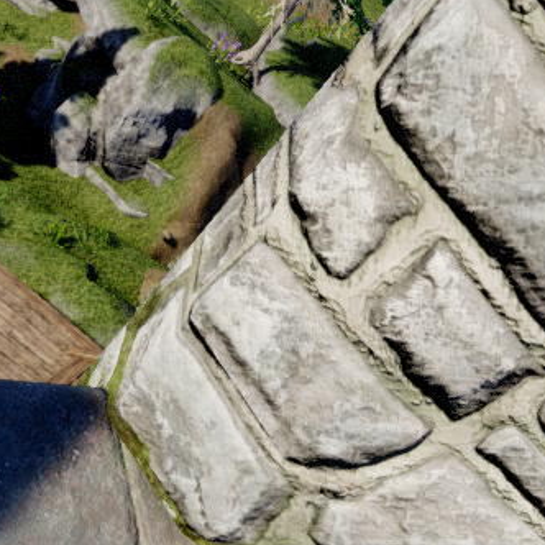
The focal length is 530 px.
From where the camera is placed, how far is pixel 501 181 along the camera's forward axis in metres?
1.01

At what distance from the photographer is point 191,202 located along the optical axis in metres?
12.4

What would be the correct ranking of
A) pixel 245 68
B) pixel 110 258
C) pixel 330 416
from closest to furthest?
pixel 330 416, pixel 110 258, pixel 245 68

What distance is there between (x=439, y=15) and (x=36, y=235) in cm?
1067

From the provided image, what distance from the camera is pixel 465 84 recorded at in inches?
41.0

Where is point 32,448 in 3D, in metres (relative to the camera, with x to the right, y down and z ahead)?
(-0.67, 0.51, 1.50)

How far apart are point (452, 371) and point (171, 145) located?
11.8 m

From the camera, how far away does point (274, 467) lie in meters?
1.36

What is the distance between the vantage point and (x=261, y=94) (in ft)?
49.9

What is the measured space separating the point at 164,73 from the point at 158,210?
8.94ft

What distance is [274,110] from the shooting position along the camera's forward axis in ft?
47.6

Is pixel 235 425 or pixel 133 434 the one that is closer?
pixel 235 425

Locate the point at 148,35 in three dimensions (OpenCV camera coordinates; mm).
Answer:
(-2530, -4886, 12692)

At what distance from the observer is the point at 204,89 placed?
40.6 feet

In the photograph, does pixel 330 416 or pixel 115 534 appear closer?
pixel 330 416

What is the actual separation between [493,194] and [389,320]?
33cm

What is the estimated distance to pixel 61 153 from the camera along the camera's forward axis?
12157 mm

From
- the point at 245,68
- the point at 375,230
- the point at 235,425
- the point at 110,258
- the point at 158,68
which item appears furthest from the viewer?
the point at 245,68

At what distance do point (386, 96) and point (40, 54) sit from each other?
563 inches

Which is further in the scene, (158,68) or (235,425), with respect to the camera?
(158,68)

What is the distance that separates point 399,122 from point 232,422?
87cm

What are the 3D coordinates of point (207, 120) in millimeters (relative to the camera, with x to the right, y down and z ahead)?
(-1312, -3146, 12389)

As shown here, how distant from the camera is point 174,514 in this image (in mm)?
1590
